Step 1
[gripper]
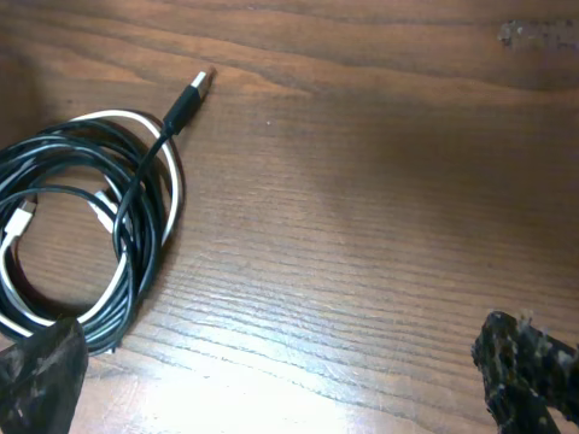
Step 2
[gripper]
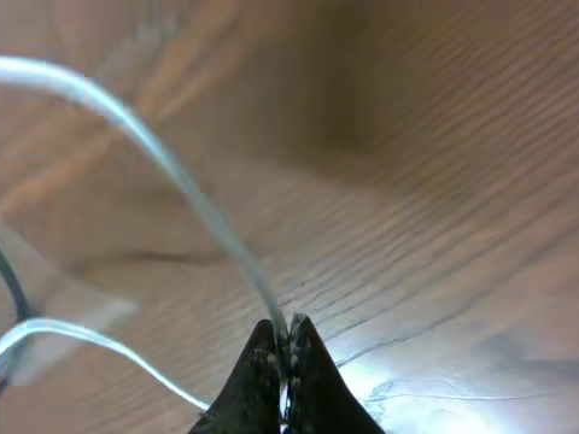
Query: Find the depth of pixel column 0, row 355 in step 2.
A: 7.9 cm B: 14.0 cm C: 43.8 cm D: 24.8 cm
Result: D
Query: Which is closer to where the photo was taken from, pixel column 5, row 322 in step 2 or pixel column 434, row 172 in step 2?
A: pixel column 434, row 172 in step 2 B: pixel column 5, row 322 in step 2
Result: A
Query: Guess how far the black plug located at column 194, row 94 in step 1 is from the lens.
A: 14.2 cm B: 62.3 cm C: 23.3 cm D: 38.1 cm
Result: C
